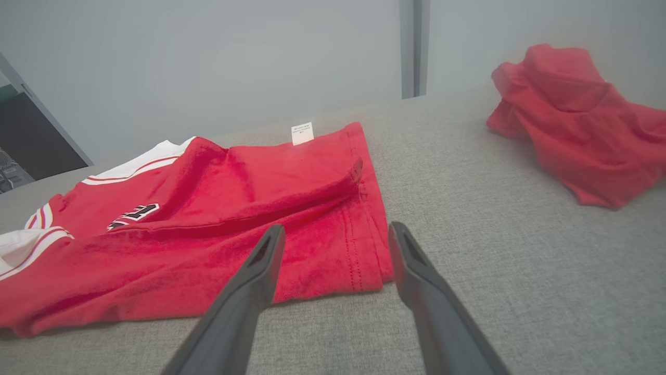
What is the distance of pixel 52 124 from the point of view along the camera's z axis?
2.255 ft

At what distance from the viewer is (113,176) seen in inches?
13.14

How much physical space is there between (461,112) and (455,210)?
0.181 meters

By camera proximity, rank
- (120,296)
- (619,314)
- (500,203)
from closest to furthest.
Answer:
(619,314)
(120,296)
(500,203)

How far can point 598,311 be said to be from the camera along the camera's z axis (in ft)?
0.420

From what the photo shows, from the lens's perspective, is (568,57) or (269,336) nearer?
(269,336)

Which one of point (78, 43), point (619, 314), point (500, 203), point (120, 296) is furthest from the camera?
point (78, 43)

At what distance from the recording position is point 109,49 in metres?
0.575

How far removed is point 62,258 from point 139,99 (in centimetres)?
62.8

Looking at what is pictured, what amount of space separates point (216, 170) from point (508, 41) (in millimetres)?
705

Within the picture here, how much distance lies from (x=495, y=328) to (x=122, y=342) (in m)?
0.223

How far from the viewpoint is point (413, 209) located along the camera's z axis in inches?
7.75

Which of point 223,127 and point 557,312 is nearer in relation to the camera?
point 557,312

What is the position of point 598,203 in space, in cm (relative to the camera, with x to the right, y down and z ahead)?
(18.3, -0.4, 17.0)

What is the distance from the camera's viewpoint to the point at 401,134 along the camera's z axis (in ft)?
0.954

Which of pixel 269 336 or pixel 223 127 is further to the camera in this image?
pixel 223 127

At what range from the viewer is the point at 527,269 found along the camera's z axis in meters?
0.150

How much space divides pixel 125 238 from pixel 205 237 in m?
0.067

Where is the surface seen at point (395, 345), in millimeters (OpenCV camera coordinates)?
(33, 71, 133)

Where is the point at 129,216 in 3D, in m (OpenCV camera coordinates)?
(-0.179, 0.006, 0.223)

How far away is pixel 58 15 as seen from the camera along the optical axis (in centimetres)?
52.3

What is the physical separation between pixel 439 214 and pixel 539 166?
0.336 ft

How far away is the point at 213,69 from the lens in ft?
2.013
